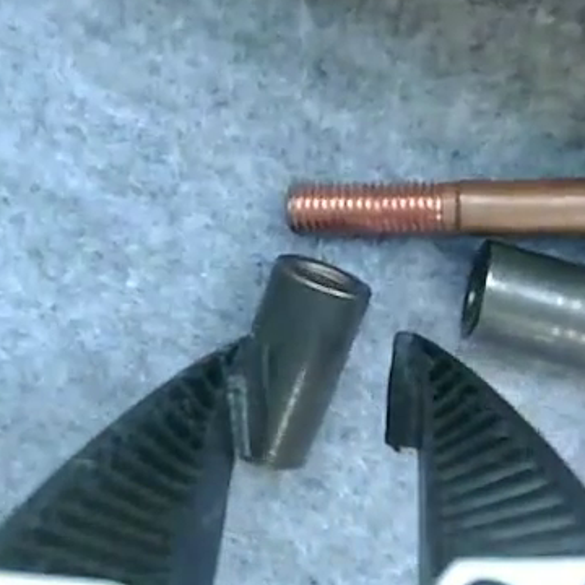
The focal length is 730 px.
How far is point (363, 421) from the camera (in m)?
0.143
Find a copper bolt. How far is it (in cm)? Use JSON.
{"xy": [520, 208], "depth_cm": 12.3}
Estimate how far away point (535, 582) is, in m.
0.076
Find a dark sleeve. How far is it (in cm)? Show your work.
Pixel: (301, 356)
Edge pixels: (251, 463), (328, 264)
Size in pixels = sqrt((328 - 251)**2 + (463 - 264)**2) = 213 px
Actual size ~ 3.4 cm
Distance from the camera = focal length * actual size / size in pixels = 730 * 3.4 / 213 = 11.7 cm
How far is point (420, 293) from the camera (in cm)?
13.9
